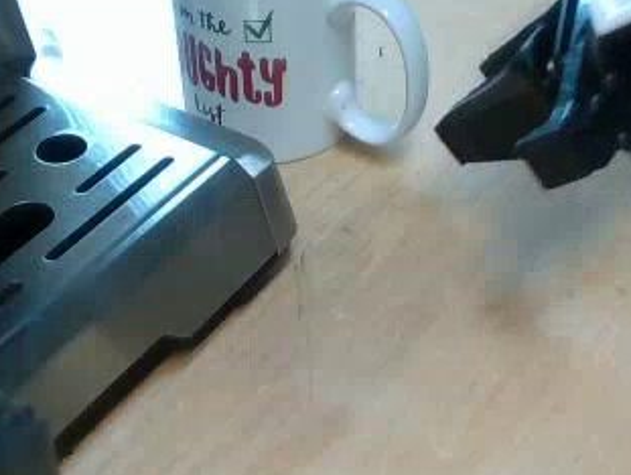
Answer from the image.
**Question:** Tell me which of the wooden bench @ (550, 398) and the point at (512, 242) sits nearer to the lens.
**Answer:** The wooden bench @ (550, 398)

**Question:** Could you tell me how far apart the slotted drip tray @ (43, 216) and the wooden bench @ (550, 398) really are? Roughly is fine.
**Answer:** 8 inches

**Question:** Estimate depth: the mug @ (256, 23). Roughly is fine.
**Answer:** 20 inches

